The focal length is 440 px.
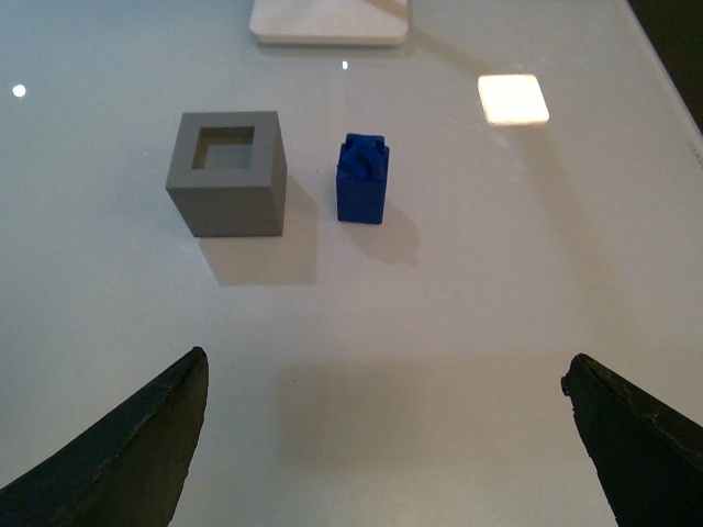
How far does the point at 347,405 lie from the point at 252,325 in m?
0.104

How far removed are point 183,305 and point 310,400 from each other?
0.454 ft

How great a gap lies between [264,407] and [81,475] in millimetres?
280

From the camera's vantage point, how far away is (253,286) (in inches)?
15.19

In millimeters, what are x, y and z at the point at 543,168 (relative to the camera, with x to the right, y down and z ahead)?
(203, -107, 463)

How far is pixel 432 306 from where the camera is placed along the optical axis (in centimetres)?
37.5

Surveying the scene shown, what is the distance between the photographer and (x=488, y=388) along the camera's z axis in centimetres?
33.9

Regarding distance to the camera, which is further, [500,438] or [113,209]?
[113,209]

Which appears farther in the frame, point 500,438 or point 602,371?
point 500,438

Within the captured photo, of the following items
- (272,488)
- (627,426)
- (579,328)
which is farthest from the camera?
(579,328)

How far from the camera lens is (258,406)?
0.331 metres

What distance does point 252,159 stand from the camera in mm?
359

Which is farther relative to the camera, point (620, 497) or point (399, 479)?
point (399, 479)

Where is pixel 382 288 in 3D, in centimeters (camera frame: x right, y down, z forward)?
(2.7, 1.7, 38.4)

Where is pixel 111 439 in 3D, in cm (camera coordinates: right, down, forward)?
(-3.9, 2.8, 7.0)

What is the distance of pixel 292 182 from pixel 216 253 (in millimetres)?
105

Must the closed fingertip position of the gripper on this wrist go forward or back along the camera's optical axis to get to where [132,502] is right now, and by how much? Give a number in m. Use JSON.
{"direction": "back", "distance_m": 0.029}

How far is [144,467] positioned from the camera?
7.4 centimetres

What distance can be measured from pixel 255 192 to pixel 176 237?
11.0 cm

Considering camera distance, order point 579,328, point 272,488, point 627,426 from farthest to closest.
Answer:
point 579,328, point 272,488, point 627,426

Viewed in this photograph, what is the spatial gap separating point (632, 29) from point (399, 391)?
601mm

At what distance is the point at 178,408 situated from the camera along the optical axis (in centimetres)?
8.4

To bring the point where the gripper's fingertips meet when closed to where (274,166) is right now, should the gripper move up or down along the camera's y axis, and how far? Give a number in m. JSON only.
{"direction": "up", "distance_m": 0.108}

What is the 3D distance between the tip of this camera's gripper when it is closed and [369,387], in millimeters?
249

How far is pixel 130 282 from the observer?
0.386 metres

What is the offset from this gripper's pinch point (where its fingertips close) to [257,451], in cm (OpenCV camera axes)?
(-7.6, 11.0, 21.5)

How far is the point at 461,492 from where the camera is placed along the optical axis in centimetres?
30.4
